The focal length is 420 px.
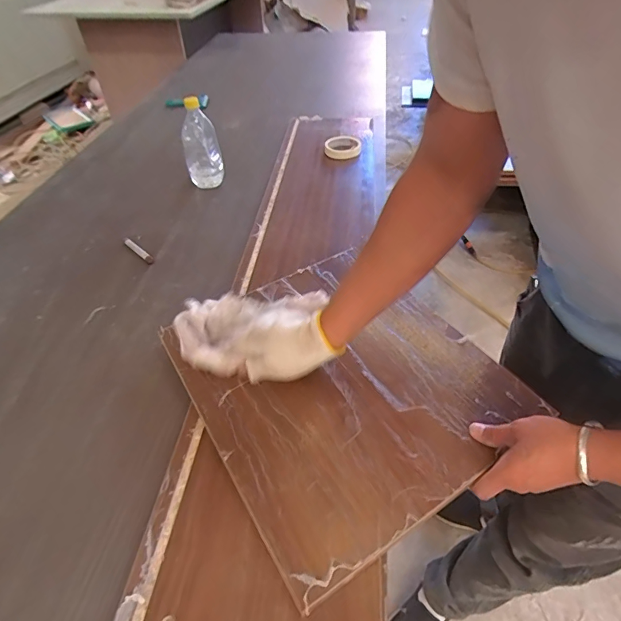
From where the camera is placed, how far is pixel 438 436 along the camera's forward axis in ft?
1.608

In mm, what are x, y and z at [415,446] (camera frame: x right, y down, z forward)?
(122, 158, 482)

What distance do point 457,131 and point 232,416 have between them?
39.9 cm

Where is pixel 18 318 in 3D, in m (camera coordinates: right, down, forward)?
(-0.487, 0.013, 0.692)

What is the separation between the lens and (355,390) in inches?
21.13

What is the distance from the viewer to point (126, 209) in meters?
0.885

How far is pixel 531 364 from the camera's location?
0.581m

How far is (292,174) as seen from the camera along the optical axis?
100.0cm

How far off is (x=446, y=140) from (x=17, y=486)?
604 millimetres

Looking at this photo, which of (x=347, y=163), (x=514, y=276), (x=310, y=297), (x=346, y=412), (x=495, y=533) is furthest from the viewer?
(x=514, y=276)

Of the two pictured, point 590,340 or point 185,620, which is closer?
point 185,620

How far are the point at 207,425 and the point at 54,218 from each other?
25.37 inches

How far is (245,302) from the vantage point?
2.071ft

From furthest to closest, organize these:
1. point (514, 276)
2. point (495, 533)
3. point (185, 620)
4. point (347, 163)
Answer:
point (514, 276) → point (347, 163) → point (495, 533) → point (185, 620)

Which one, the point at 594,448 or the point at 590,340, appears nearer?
the point at 594,448

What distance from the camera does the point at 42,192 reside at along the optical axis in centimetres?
95.6

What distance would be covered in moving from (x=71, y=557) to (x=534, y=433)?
504 mm

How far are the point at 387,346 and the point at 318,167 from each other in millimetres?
597

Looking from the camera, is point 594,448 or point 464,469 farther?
point 464,469

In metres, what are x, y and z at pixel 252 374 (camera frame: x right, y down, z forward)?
(-0.074, 0.083, 0.535)

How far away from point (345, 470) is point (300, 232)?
0.491 m

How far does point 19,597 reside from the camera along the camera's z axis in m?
0.416

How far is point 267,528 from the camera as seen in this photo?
16.69 inches
